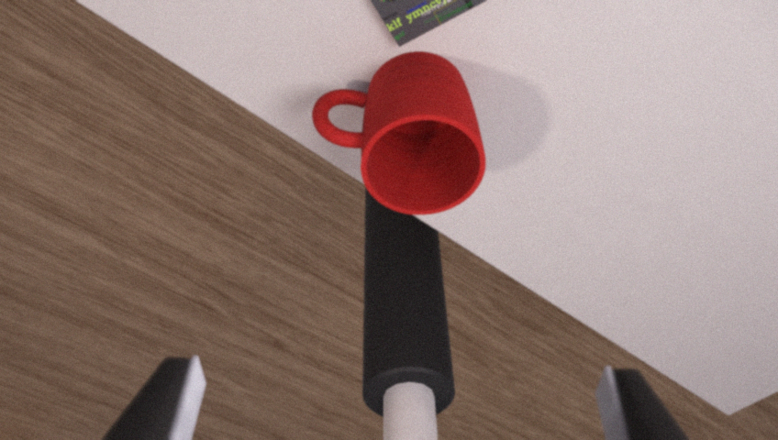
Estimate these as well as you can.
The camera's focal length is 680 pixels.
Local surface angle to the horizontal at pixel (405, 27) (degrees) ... 0°
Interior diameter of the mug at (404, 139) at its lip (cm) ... 6.7 centimetres
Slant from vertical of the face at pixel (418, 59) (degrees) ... 6°
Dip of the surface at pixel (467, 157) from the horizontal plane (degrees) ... 89°
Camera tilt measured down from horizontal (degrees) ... 48°
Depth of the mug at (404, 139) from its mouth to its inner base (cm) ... 7.8 centimetres
